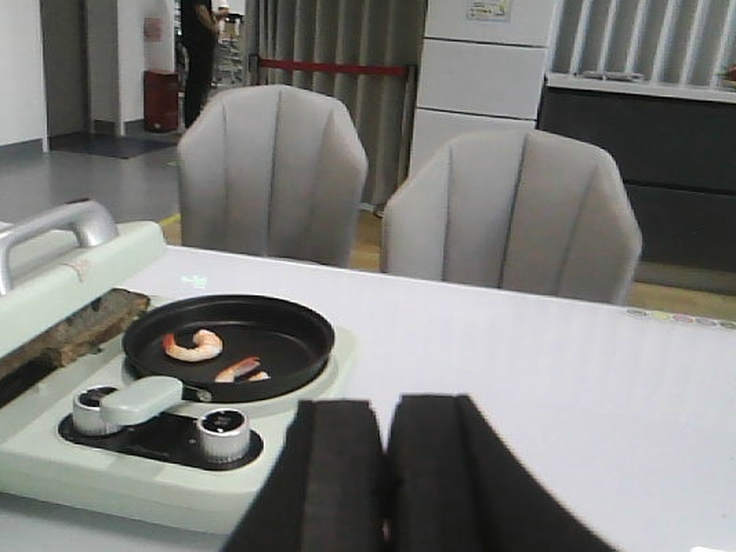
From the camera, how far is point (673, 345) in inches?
31.23

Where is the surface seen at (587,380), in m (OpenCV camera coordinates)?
(0.223, 0.106, 0.695)

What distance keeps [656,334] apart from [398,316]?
0.31m

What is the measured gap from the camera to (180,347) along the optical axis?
55.1 cm

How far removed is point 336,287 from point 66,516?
1.573 ft

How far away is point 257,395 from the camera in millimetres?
485

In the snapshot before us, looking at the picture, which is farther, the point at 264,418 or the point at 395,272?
the point at 395,272

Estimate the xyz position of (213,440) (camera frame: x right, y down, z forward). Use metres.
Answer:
(-0.094, 0.100, 0.418)

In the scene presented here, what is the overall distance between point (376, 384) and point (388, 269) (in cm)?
67.7

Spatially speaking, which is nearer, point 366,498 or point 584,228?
point 366,498

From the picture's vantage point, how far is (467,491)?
0.09 meters

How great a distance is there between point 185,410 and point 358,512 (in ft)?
1.35

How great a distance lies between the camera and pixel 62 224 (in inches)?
20.17

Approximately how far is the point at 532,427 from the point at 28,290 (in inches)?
16.47

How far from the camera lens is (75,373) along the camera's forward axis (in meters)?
0.50

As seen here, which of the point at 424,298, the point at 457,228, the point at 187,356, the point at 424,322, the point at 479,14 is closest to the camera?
the point at 187,356

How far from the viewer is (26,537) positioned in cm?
43.0

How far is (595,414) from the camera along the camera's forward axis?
635mm

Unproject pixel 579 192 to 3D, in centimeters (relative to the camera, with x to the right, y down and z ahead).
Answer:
(40.3, -15.9, 129.6)

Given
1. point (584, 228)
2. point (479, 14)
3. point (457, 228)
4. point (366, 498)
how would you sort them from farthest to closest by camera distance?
point (479, 14)
point (457, 228)
point (584, 228)
point (366, 498)

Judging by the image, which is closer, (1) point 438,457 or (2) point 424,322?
(1) point 438,457

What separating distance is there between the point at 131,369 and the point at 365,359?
251mm

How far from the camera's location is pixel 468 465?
94mm
